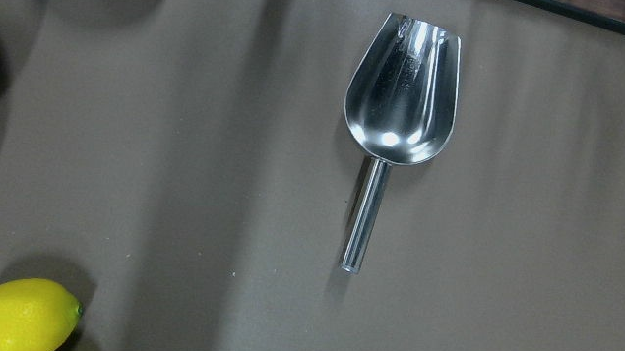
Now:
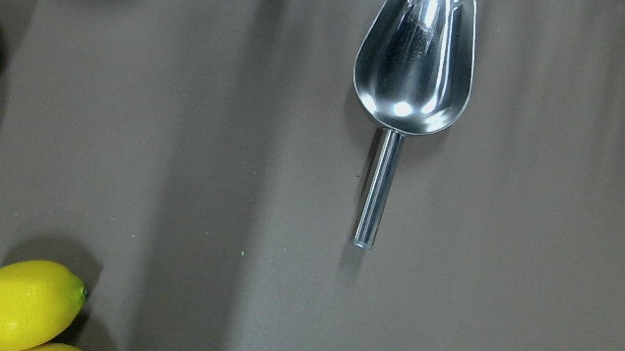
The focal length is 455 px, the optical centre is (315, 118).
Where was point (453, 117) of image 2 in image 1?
[437, 148]
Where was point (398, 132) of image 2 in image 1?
[385, 161]
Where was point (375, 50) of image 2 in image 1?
[365, 83]
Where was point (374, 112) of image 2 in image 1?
[363, 142]
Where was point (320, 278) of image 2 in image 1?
[308, 299]
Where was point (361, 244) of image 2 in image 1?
[348, 268]
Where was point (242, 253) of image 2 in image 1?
[233, 273]
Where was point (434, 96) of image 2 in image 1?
[420, 127]
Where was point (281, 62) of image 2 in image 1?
[275, 90]
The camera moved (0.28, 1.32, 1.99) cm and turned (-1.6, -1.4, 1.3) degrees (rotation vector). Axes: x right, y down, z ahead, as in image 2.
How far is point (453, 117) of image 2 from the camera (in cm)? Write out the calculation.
In image 1: (437, 148)
Lens distortion: small
Without the rotation = (437, 148) rotated by (1.6, 1.4, -1.3) degrees = (449, 133)
Disparity in y = 133 − 117 = 16 px
Pixels from centre = 133 − 118 = 15 px
Depth = (focal length × move down − pixels from centre × move ahead) ÷ disparity = (455 × 1.32 − 15 × 1.99) ÷ 16 = (600.6 − 29.85) ÷ 16 = 570.75 ÷ 16 = 35.7 cm
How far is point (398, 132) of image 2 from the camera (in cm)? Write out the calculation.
In image 1: (385, 161)
Lens distortion: small
Without the rotation = (385, 161) rotated by (1.6, 1.4, -1.3) degrees = (397, 147)
Disparity in y = 147 − 132 = 15 px
Pixels from centre = 147 − 118 = 29 px
Depth = (focal length × move down − pixels from centre × move ahead) ÷ disparity = (455 × 1.32 − 29 × 1.99) ÷ 15 = (600.6 − 57.71) ÷ 15 = 542.89 ÷ 15 = 36.2 cm
